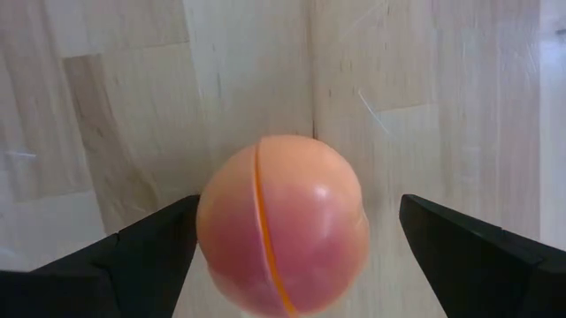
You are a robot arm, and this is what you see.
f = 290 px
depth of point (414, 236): 9.9cm.
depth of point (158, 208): 10.9cm.
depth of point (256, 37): 10.2cm.
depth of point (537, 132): 11.8cm.
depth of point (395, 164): 11.4cm.
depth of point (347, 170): 9.2cm.
